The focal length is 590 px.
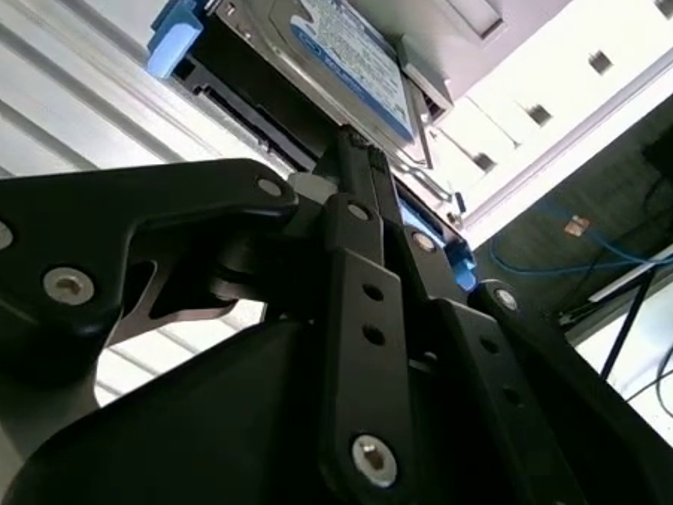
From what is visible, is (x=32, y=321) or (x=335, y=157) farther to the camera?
(x=335, y=157)

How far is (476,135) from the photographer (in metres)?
0.332

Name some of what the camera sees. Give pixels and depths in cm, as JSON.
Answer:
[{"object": "disk", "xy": [335, 33], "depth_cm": 21.7}]

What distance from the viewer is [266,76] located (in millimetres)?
154

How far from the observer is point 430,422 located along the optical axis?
0.282ft

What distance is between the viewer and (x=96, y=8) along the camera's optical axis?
0.949ft

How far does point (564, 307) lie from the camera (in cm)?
145.2

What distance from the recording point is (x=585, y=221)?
1.342m

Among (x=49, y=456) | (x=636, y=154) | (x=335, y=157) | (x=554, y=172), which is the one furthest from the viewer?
(x=636, y=154)

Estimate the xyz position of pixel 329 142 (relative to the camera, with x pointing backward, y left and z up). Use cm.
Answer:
(-16.6, 0.2, 3.1)

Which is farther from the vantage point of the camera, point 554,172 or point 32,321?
point 554,172

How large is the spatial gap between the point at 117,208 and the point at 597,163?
1.316m

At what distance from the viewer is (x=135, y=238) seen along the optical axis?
0.088 meters

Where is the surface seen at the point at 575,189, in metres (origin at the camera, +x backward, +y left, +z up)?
(-1.293, -0.517, 0.139)

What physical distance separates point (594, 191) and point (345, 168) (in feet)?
4.225

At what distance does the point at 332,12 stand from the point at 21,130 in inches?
8.12

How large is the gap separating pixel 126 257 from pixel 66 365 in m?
0.017

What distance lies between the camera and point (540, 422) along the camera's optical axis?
8.4 cm
